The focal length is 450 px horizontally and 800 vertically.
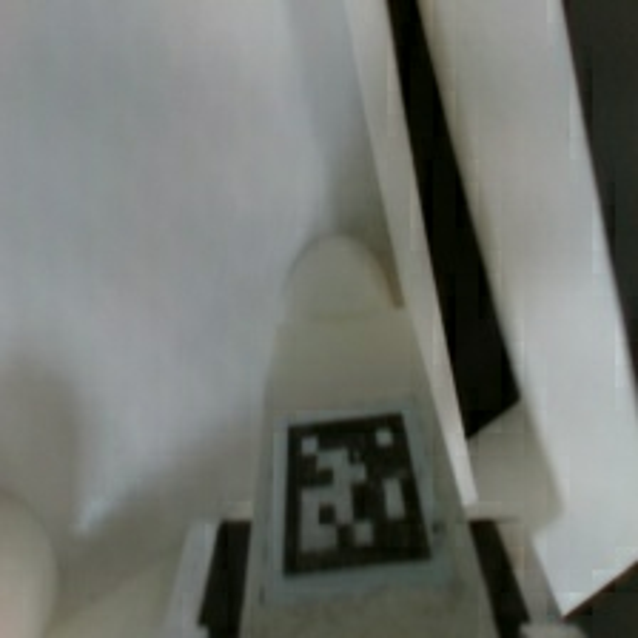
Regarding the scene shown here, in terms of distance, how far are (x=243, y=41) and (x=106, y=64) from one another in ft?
0.114

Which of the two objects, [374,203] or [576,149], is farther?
[374,203]

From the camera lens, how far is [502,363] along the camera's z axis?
12.6 centimetres

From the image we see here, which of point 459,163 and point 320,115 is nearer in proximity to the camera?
point 459,163

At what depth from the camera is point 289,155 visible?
0.117 m

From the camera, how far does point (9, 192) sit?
0.398ft

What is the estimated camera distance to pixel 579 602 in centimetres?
12.0

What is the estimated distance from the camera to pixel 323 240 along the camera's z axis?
11.2 cm

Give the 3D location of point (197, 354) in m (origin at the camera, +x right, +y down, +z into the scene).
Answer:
(-0.037, 0.007, 0.132)

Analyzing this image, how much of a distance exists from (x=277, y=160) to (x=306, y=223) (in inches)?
0.53

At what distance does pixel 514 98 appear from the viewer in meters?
0.087

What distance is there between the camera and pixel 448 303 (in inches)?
4.83

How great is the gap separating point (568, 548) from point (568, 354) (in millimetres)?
33

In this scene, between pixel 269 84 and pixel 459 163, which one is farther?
pixel 269 84

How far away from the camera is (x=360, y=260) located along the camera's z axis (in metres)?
0.109

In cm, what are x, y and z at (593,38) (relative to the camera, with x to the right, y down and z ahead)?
(6.6, -3.8, 11.0)

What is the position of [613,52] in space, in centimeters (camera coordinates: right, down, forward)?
(7.2, -3.6, 11.1)

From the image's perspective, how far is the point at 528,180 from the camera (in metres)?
0.091

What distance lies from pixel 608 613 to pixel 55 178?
0.188 meters
